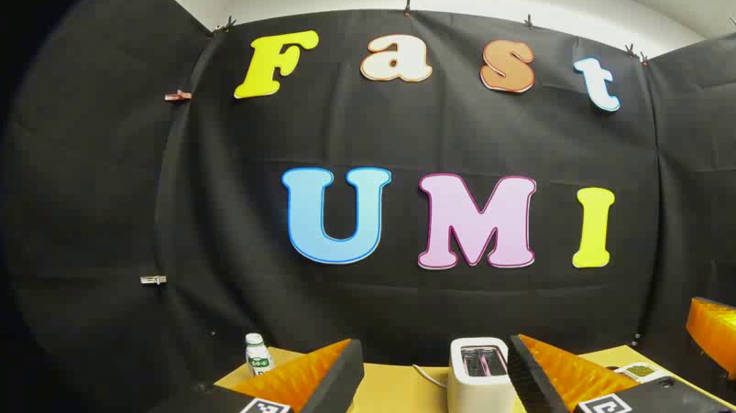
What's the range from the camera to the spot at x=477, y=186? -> approx. 797 millimeters
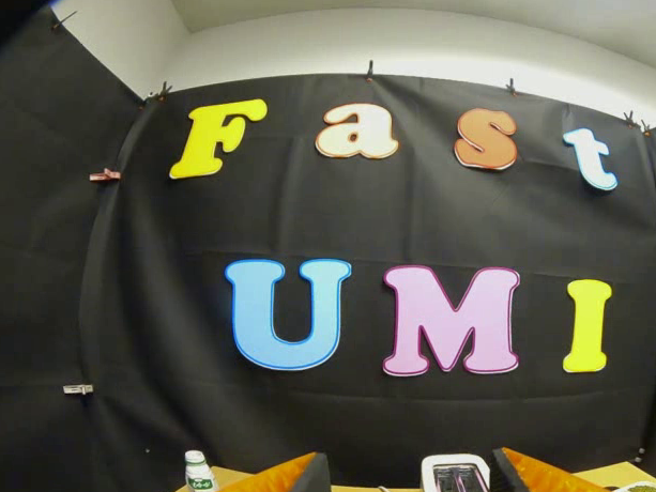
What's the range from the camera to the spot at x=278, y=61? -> approx. 1124 millimeters
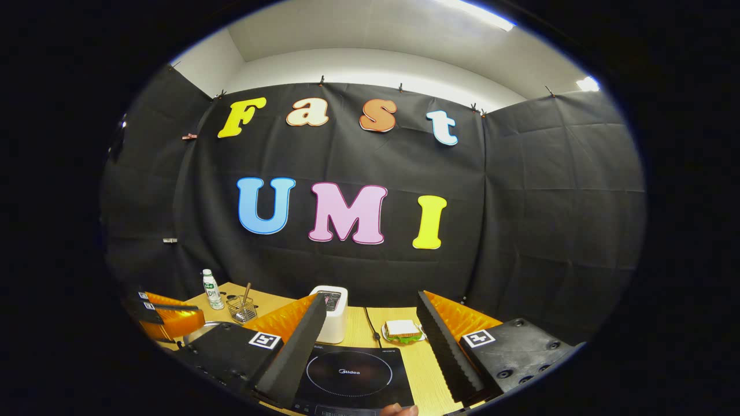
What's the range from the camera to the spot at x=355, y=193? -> approx. 927 millimeters
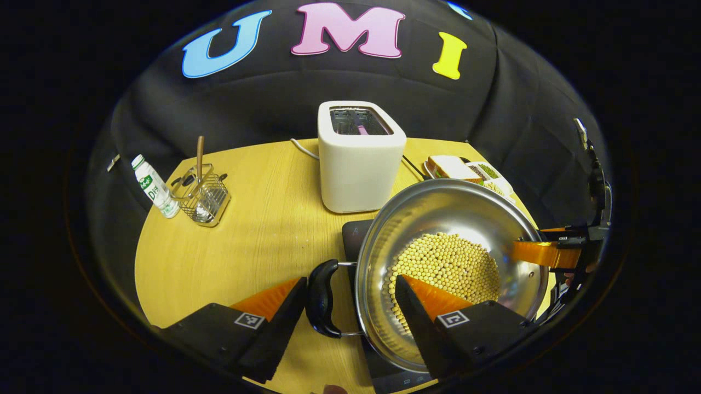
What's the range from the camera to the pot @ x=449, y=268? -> approx. 184 millimeters
